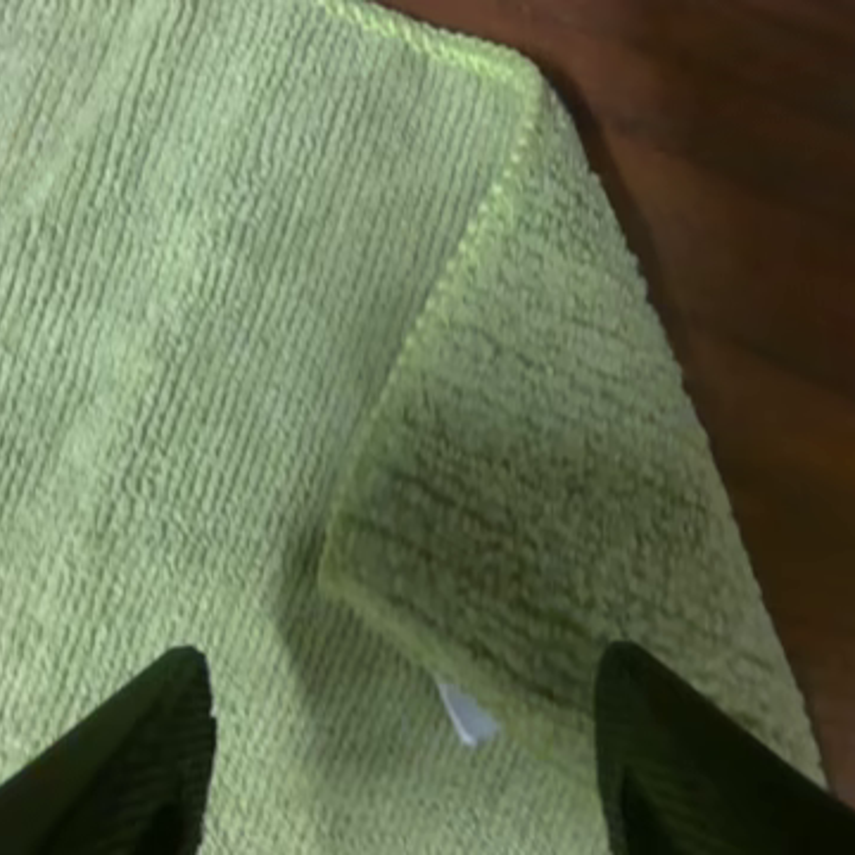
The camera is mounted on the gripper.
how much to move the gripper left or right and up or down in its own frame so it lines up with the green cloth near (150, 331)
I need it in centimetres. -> left 3.8 cm and up 3.4 cm
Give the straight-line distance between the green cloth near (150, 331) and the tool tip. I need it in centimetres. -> roughly 6.8 cm
